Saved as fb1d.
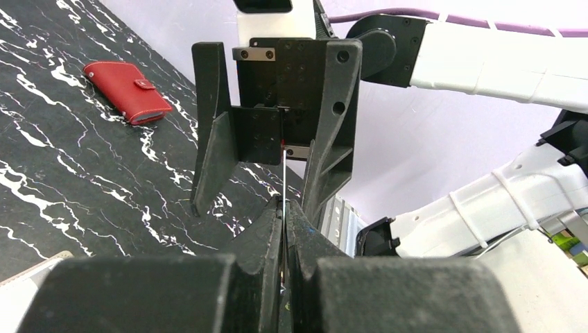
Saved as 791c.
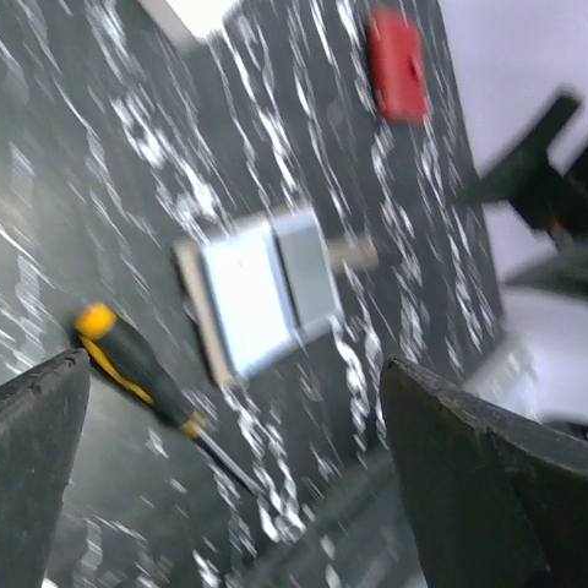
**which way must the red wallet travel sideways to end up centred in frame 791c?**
left

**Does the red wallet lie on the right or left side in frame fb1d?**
left

